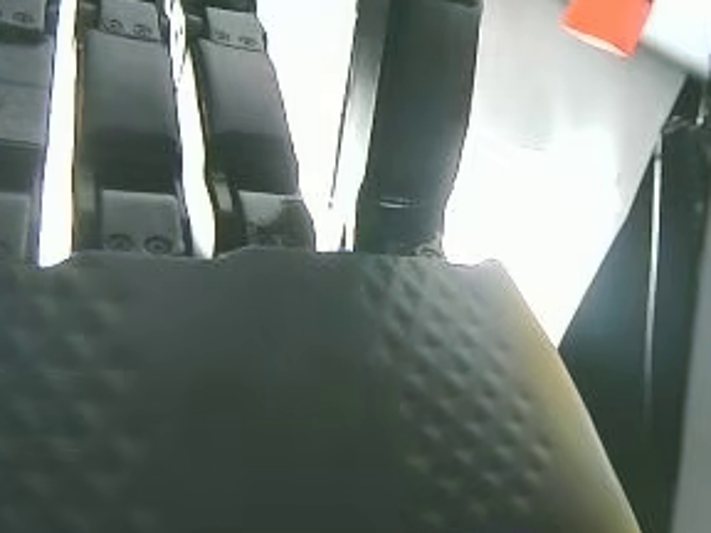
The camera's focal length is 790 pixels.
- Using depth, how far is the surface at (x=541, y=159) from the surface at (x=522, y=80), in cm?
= 7.6
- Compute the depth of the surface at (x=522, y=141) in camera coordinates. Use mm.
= 581
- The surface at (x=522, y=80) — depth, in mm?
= 555
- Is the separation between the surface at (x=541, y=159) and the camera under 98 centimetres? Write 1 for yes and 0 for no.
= 1
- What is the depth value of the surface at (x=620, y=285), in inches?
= 29.2
